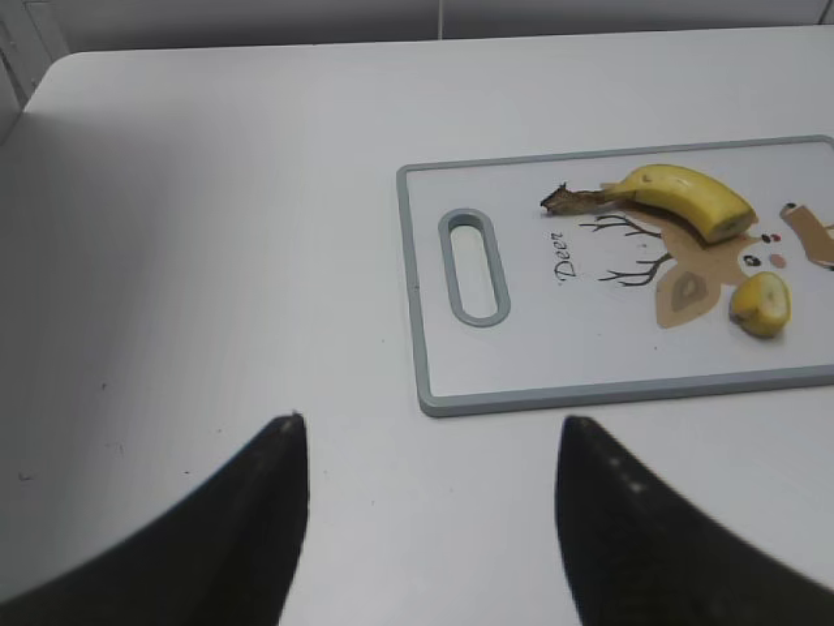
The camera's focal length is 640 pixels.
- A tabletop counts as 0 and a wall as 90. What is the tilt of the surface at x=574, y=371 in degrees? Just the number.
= 1
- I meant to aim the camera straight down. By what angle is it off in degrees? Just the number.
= 38
